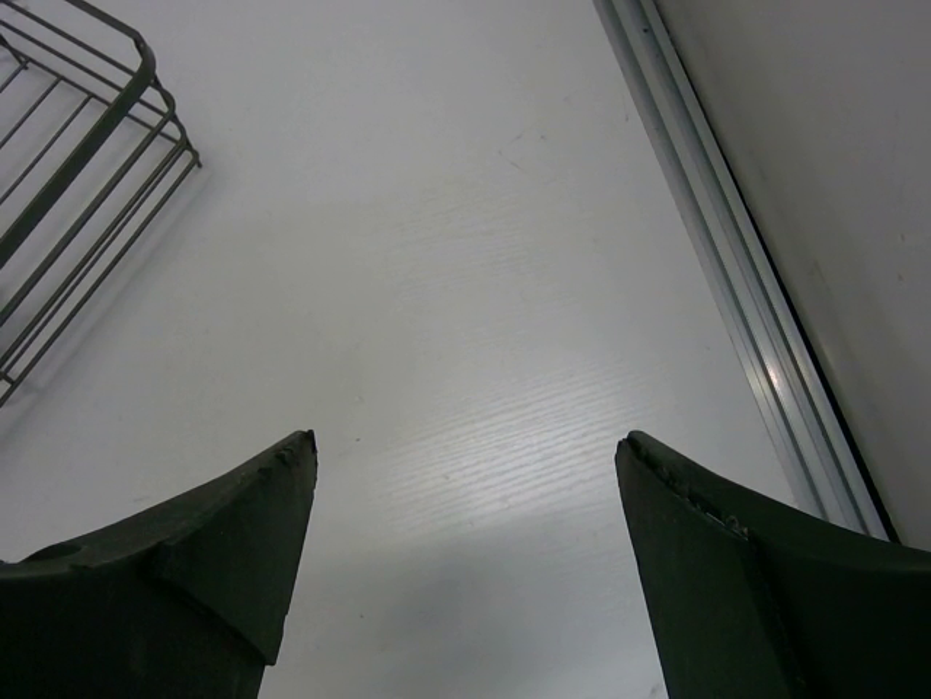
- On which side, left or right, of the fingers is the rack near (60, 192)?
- left
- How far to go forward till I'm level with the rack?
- 188 millimeters
